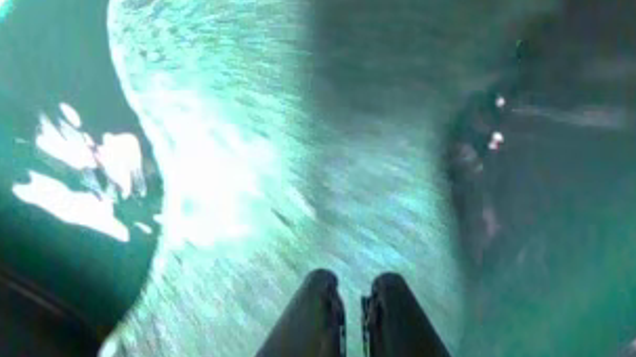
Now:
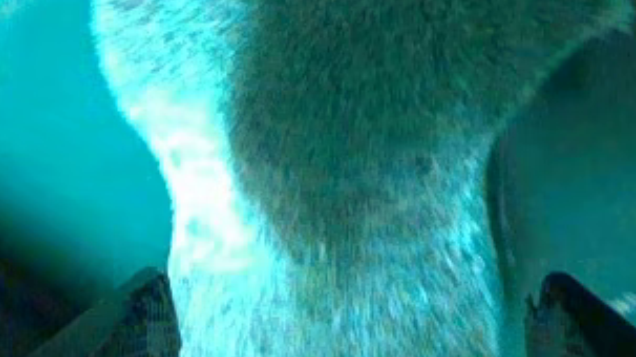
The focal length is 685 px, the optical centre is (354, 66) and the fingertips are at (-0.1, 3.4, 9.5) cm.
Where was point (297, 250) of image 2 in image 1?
[281, 213]
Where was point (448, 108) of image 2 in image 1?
[406, 82]
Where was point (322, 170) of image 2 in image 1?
[304, 139]
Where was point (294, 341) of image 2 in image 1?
[278, 296]
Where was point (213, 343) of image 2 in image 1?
[206, 311]
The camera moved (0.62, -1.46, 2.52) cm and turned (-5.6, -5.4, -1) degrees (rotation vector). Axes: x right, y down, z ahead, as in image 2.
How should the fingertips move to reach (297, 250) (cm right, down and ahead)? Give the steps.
Same point in image 1: (281, 213)
Lens distortion: small
With the camera's turn undone = (281, 213) rotated by (5.6, 5.4, 1) degrees = (345, 143)
Shift in y = 143 - 250 = -107 px
Pixels from centre = 143 - 66 = 77 px
Depth = (focal length × move down - pixels from centre × move ahead) / shift = (685 × (-1.46) - 77 × 2.52) / (-107) = (-1000.1 - 194.04) / (-107) = -1194.14 / (-107) = 11.2 cm
Right of the camera = (x - centre x) × depth / focal length = (297 - 354) × 11.2 / 685 = -0.9 cm
Down from the camera = (y - centre y) × depth / focal length = (250 - 66) × 11.2 / 685 = 3.0 cm
From the fingertips = (right, down, depth) - fingertips = (-0.9, 3.0, 11.2) - (-0.1, 3.4, 9.5) = (-0.8, -0.4, 1.7) cm
Would closing now pinch that exact spot? no
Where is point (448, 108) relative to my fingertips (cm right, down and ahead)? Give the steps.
Same point in image 1: (406, 82)
Lens distortion: small
With the camera's turn undone = (406, 82) rotated by (5.6, 5.4, 1) degrees = (472, 16)
Shift in y = 16 - 108 = -92 px
Pixels from centre = 16 - 66 = -50 px
Depth = (focal length × move down - pixels from centre × move ahead) / shift = (685 × (-1.46) - (-50) × 2.52) / (-92) = (-1000.1 - (-126)) / (-92) = -874.1 / (-92) = 9.5 cm
Right of the camera = (x - centre x) × depth / focal length = (448 - 354) × 9.5 / 685 = 1.3 cm
Down from the camera = (y - centre y) × depth / focal length = (108 - 66) × 9.5 / 685 = 0.6 cm
From the fingertips = (right, down, depth) - fingertips = (1.3, 0.6, 9.5) - (-0.1, 3.4, 9.5) = (1.4, -2.8, 0.0) cm
Would closing now pinch that exact spot? no
